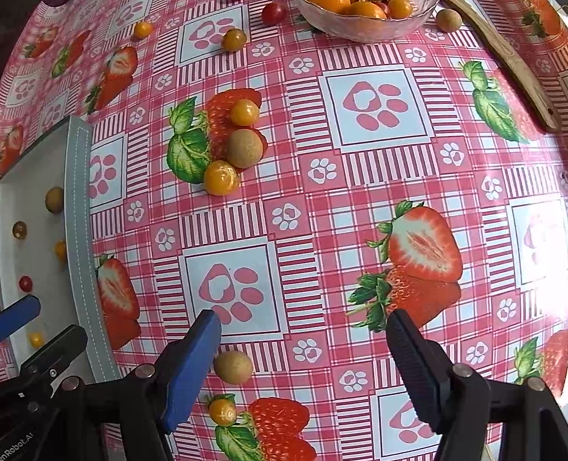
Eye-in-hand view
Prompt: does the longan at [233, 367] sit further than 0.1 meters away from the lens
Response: yes

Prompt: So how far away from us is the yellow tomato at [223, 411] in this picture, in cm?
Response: 17.5

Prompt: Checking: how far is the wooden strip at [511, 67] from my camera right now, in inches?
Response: 6.3

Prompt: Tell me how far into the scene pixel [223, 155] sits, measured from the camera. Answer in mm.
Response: 206

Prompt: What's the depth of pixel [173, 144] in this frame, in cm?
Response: 21.5

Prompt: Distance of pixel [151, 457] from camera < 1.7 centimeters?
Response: no

